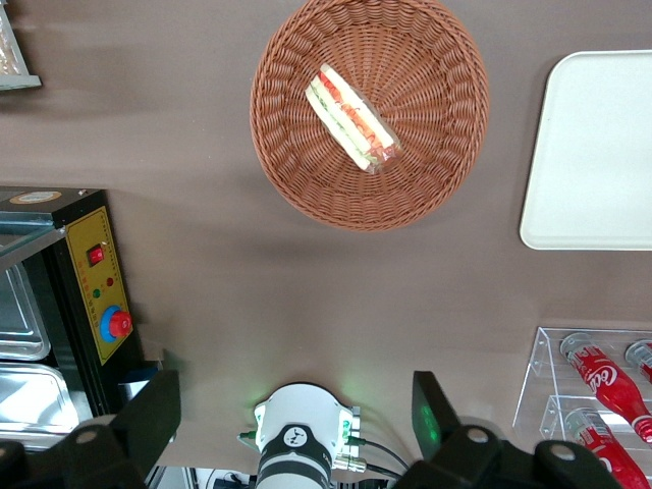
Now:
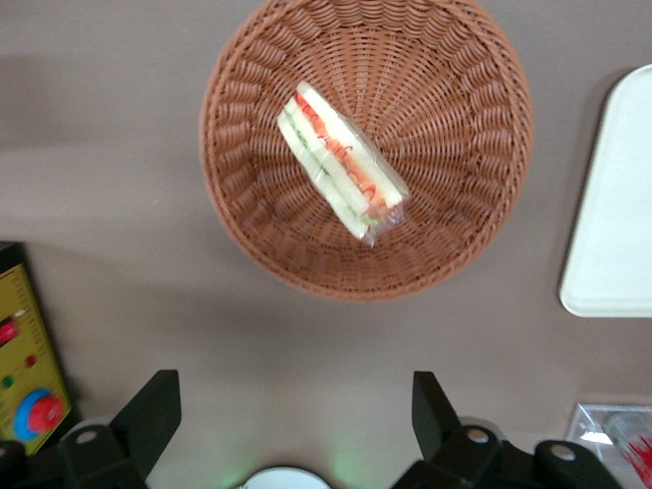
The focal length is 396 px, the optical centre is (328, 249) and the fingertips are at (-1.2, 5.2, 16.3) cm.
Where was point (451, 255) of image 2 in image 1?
[433, 194]
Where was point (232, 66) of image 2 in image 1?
[275, 52]
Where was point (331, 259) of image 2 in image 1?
[343, 200]
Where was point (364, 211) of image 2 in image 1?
[367, 150]
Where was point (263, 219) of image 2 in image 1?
[292, 168]
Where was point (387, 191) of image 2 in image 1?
[383, 136]
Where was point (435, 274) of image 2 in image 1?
[420, 209]
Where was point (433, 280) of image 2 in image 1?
[419, 213]
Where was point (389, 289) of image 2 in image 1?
[386, 221]
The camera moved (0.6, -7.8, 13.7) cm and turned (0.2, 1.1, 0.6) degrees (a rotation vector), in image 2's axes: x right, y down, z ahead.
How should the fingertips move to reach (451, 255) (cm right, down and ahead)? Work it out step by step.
Match in image 1: (433, 194)
Lens distortion: small
Without the rotation = (433, 194) rotated by (-0.2, -1.1, -0.6) degrees = (424, 195)
Shift in y = 195 - 255 = -60 px
Pixels from centre = 195 - 249 = -54 px
Depth = (focal length × move down - pixels from centre × move ahead) / shift = (396 × (-7.8) - (-54) × 13.7) / (-60) = (-3088.8 - (-739.8)) / (-60) = -2349 / (-60) = 39.1 cm
Right of the camera = (x - centre x) × depth / focal length = (451 - 328) × 39.1 / 396 = 12.1 cm
Down from the camera = (y - centre y) × depth / focal length = (255 - 249) × 39.1 / 396 = 0.6 cm
Offset = (right, down, depth) - fingertips = (12.1, 0.6, 39.1) - (-1.2, 5.2, 16.3) = (13.3, -4.6, 22.8) cm
Would the fingertips close on that exact spot? no
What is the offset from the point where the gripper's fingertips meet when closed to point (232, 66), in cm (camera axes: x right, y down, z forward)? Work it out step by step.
Match in image 1: (275, 52)
Lens distortion: small
Without the rotation = (275, 52) rotated by (-0.2, -1.1, -0.6) degrees = (265, 54)
Shift in x = 265 - 232 = 33 px
Pixels from centre = 265 - 328 = -63 px
Depth = (focal length × move right - pixels from centre × move ahead) / shift = (396 × 0.6 - (-63) × 13.7) / 33 = (237.6 - (-863.1)) / 33 = 1100.7 / 33 = 33.4 cm
Right of the camera = (x - centre x) × depth / focal length = (232 - 328) × 33.4 / 396 = -8.1 cm
Down from the camera = (y - centre y) × depth / focal length = (66 - 249) × 33.4 / 396 = -15.4 cm
Offset = (right, down, depth) - fingertips = (-8.1, -15.4, 33.4) - (-1.2, 5.2, 16.3) = (-6.9, -20.6, 17.1) cm
Would the fingertips close on that exact spot? no
